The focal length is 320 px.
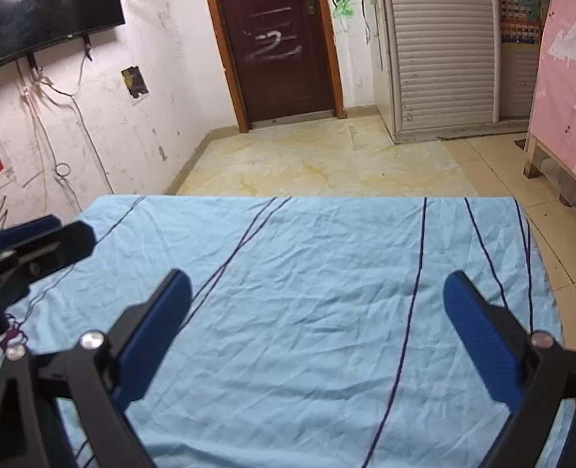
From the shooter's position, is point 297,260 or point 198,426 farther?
point 297,260

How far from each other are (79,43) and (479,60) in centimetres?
228.3

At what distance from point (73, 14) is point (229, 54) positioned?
1.470 meters

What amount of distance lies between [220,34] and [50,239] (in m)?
2.533

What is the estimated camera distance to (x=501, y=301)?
0.616 feet

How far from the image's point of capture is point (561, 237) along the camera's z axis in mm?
1017

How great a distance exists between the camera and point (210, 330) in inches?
9.25

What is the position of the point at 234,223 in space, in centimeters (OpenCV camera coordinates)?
(-5.7, -1.1, 33.4)

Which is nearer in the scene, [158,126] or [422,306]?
[422,306]

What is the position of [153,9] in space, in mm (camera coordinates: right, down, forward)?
(-1001, -1519, 1658)

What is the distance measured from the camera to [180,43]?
2104mm

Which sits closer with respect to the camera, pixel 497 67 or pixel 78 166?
pixel 78 166

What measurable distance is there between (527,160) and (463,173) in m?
0.396

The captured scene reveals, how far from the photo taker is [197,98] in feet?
8.013

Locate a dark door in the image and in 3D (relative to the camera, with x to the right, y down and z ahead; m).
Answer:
[271, 10], at (-0.166, -1.690, 1.975)

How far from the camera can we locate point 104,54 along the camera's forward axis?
1265 mm

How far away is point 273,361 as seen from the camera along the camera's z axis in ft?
0.672

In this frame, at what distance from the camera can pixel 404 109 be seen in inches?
70.22
